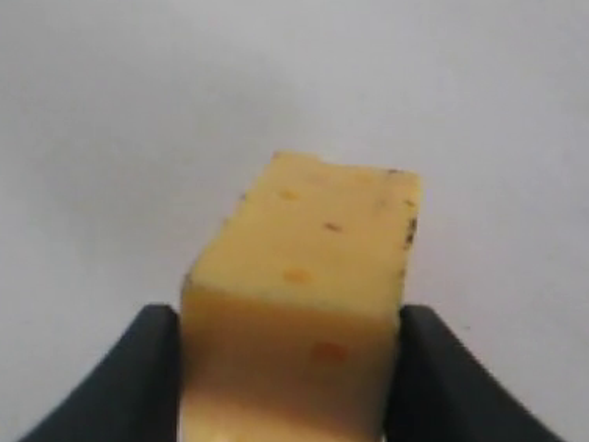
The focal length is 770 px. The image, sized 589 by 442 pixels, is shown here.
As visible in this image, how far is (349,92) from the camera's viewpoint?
20.0cm

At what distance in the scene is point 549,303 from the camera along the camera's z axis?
7.02 inches

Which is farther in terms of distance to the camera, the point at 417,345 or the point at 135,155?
the point at 135,155

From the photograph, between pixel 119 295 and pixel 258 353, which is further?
pixel 119 295

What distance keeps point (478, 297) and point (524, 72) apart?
0.061 meters

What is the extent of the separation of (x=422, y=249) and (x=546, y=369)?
1.47 inches

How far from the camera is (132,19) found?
21.3 cm

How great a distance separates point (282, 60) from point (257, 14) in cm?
1.7

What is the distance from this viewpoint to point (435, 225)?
0.612 ft

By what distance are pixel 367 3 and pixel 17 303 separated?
0.120 meters

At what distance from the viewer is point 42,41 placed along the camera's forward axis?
213mm

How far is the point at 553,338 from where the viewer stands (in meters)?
0.176

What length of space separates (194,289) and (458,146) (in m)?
0.103

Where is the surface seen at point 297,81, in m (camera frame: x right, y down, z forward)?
(0.001, -0.037, 0.202)

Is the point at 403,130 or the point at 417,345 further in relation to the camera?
the point at 403,130

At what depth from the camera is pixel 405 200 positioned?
0.471 feet

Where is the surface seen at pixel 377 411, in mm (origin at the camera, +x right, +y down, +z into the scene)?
(12, 28, 116)

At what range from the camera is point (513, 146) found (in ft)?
0.628

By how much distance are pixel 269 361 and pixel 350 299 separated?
0.62 inches

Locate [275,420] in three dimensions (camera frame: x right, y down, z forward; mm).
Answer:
(-3, 30, 121)

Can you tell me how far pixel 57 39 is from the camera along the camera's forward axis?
0.698 feet
